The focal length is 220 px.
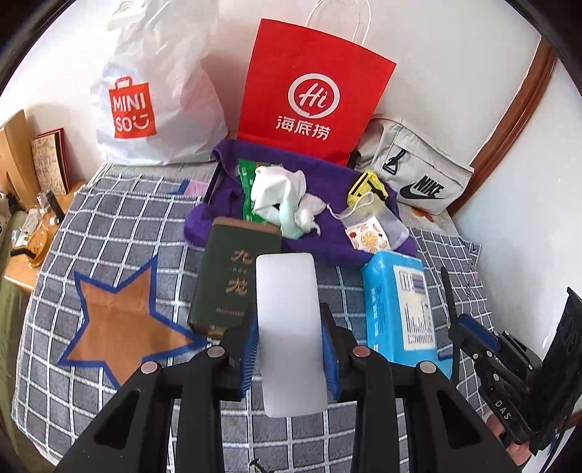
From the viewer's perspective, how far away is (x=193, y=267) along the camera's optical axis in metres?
0.259

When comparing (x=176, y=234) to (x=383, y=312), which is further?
(x=176, y=234)

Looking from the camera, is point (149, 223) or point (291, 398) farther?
point (149, 223)

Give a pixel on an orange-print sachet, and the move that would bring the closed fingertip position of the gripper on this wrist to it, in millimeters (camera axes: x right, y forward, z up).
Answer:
(367, 237), offset (132, 220, 61)

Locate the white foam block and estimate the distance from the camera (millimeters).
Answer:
[289,328], 95 millimeters

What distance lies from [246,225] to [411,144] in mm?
384

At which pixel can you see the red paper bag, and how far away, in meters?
[313, 91], 0.293 meters

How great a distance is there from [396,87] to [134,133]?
53.4 centimetres

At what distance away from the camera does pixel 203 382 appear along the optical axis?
6.0cm

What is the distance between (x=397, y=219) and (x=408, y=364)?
0.242 metres

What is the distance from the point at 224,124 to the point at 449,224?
638mm

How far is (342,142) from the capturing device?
1.241 ft

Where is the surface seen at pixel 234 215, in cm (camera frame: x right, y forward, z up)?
(-7.6, 31.4, 5.5)

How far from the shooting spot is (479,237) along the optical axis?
20.96 inches

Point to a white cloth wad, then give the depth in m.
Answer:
[280, 200], 0.301 m

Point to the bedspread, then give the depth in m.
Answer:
(109, 233), 0.244 m

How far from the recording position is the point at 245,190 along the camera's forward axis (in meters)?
0.317

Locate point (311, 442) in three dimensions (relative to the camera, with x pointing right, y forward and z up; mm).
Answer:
(27, 182, -212)

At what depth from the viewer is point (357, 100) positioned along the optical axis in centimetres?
30.3

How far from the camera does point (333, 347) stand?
0.081 metres

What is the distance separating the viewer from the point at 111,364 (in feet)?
0.540

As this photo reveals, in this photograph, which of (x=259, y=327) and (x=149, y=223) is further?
(x=149, y=223)

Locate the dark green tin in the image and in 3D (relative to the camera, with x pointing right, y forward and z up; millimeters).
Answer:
[233, 280], at (-50, 201, -25)
